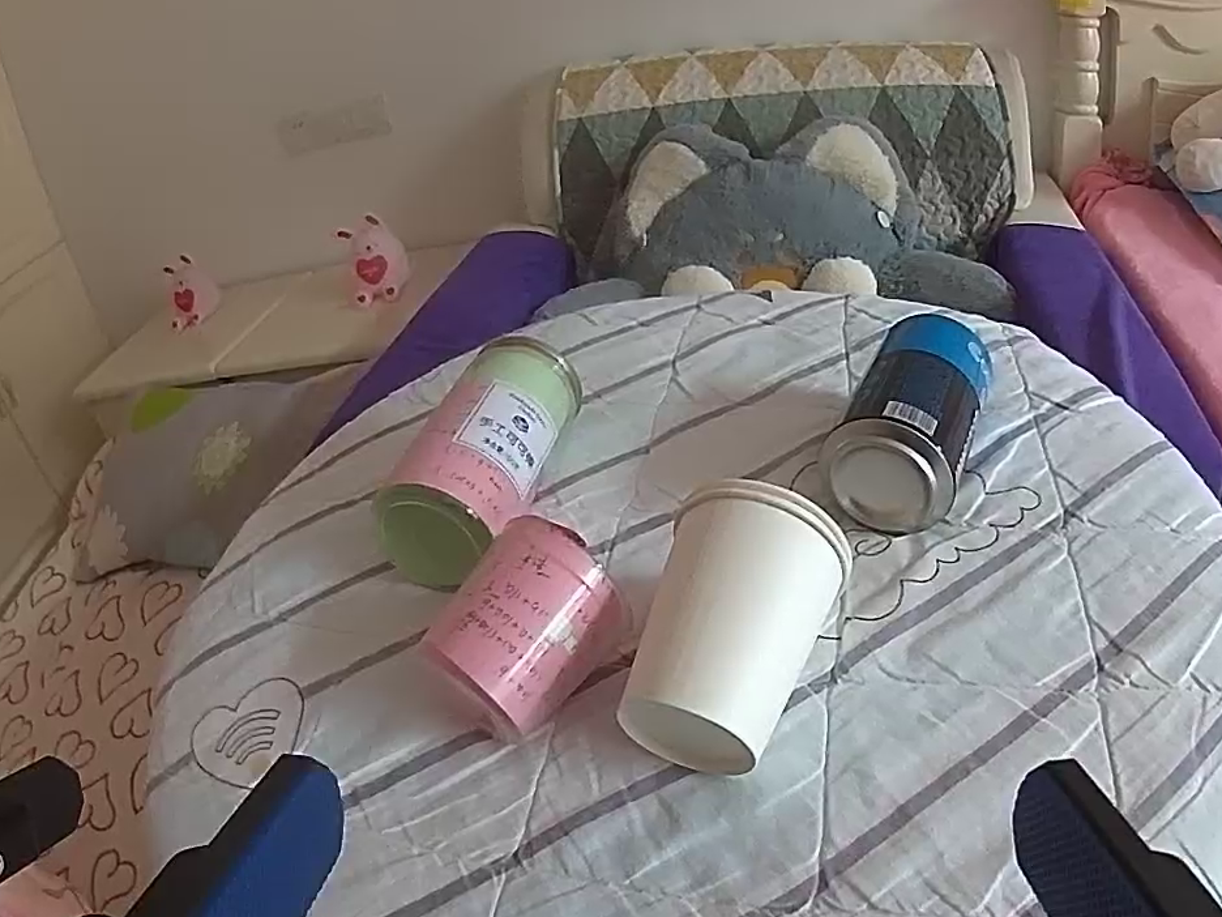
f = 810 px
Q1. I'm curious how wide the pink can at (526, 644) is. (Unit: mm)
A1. 71

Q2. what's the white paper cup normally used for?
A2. It's normally used for holding drinks.

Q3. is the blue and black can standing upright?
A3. No, it's lying on its side.

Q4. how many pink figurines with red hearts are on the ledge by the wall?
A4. There are two pink figurines on the ledge.

